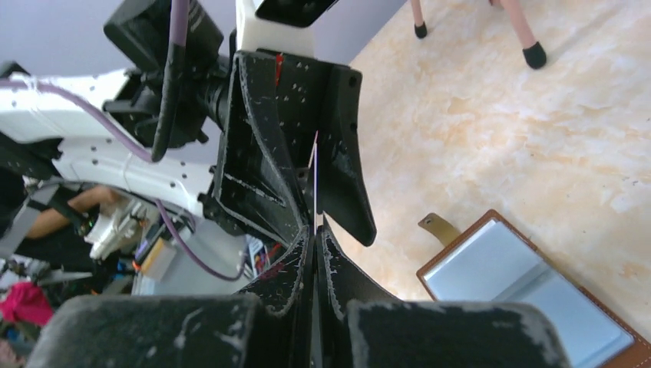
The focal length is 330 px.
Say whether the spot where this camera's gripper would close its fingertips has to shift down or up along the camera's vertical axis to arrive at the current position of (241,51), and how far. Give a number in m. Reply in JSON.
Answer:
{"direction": "up", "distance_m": 0.095}

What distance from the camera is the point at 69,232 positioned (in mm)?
1283

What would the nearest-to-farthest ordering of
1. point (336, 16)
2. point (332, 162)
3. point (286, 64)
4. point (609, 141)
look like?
point (286, 64) < point (332, 162) < point (609, 141) < point (336, 16)

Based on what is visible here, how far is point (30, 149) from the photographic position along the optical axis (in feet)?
1.303

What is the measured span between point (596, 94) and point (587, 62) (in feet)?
0.150

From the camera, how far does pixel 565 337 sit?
241 mm

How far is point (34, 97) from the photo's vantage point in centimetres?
34.0

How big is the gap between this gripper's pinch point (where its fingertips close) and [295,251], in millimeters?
41

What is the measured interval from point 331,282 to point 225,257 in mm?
615

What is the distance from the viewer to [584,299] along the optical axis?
0.802ft

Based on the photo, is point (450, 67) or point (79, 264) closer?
point (450, 67)

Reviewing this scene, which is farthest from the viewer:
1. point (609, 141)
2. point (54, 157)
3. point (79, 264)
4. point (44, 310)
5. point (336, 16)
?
point (44, 310)

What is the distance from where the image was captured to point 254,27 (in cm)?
19.9

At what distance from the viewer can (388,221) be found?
422mm

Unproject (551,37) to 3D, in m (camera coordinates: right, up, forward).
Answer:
(0.265, 0.175, 0.385)

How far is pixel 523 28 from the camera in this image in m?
0.358

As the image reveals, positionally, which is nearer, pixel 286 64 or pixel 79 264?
pixel 286 64

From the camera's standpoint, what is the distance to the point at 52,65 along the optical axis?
0.569 meters

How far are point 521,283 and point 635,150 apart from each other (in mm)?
147

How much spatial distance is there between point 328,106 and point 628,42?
32.1 centimetres

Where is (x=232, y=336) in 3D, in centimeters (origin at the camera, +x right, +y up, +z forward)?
(-0.9, -1.4, 3.1)

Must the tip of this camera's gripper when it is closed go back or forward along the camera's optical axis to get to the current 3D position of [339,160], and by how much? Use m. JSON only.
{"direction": "forward", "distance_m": 0.075}

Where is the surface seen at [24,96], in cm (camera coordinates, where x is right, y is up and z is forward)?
(-31.5, 9.4, 34.3)

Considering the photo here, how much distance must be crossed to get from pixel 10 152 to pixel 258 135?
386mm

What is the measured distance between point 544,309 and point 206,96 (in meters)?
0.317

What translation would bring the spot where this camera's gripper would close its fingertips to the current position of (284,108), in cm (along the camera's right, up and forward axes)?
(-2.3, 7.2, 7.0)

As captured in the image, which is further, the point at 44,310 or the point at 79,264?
the point at 44,310
